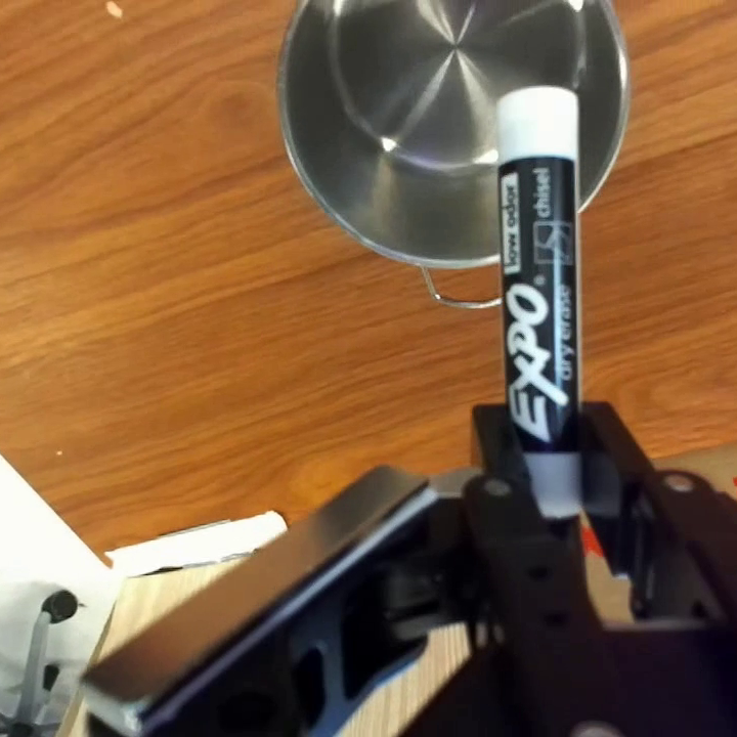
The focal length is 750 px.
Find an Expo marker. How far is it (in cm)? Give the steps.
Location: (540, 256)
Opposite edges: (502, 304), (578, 303)
Apparent span = √((578 − 502)² + (304 − 303)²) = 76 px
Real span ≈ 1.6 cm
Depth = focal length × real span ÷ apparent span = 750 × 1.6 ÷ 76 = 15.8 cm
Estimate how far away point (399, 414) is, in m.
0.378
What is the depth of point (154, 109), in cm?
29.8
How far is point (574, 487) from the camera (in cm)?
15.7
